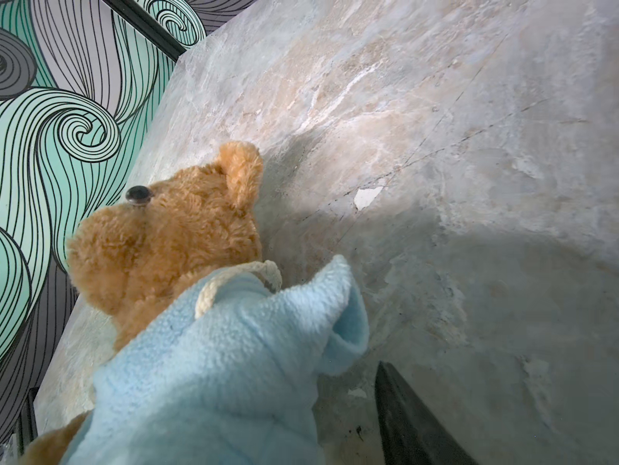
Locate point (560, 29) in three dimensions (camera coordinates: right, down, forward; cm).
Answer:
(13.4, -10.3, 14.3)

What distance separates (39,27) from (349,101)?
2.051 feet

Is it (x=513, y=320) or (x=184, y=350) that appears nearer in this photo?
(x=184, y=350)

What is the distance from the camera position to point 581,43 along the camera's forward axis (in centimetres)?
13.5

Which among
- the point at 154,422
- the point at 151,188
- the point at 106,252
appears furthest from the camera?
the point at 151,188

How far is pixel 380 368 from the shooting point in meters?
0.093

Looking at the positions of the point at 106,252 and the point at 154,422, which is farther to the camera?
the point at 106,252

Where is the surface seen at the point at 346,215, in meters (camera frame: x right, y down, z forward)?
(0.026, -0.012, 0.187)

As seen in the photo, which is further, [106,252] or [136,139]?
[136,139]

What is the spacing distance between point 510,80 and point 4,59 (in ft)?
2.371

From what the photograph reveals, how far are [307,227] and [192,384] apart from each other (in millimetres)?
144

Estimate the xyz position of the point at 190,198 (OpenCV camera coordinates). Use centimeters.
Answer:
(-7.5, -2.0, 16.3)

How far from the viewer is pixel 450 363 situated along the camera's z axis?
0.127 metres

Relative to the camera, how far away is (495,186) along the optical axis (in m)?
0.138

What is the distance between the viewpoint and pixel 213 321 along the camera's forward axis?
0.083 meters

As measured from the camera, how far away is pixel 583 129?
124 millimetres

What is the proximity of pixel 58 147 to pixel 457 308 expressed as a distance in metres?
0.691

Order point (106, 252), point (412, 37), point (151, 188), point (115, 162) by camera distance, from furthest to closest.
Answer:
1. point (115, 162)
2. point (412, 37)
3. point (151, 188)
4. point (106, 252)

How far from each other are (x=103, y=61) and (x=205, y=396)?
2.355 feet

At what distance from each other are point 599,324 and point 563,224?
0.040 meters

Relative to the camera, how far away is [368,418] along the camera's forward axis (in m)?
0.140

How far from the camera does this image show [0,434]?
47.1cm

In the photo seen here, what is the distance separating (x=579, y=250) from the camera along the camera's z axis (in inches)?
4.45
